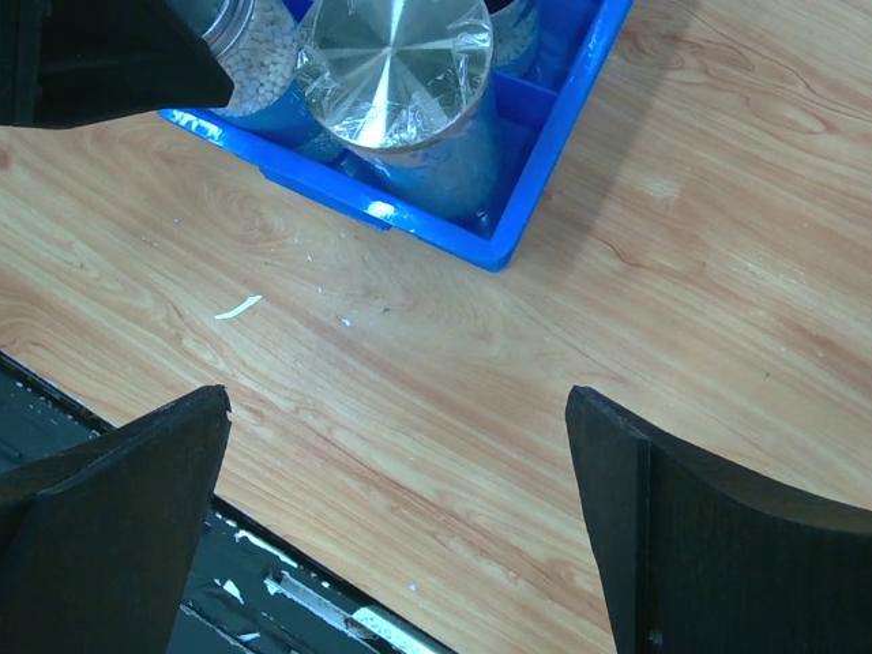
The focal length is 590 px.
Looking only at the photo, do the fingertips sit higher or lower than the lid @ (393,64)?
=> Lower.
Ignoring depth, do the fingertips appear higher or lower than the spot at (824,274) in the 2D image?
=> Lower.
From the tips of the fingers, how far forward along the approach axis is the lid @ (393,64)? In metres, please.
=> 0.111m.
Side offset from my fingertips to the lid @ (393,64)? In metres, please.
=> 0.003m to the left.
